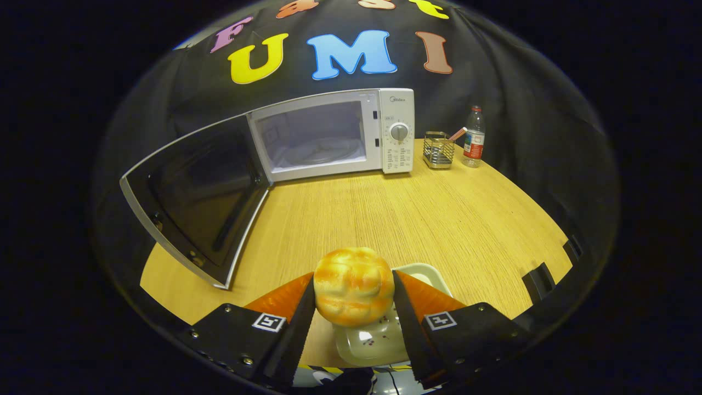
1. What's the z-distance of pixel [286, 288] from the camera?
~10.6 cm
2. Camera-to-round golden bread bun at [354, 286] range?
~10.6 cm
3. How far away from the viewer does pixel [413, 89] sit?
~55.0 cm
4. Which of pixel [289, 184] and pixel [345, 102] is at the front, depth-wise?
pixel [345, 102]
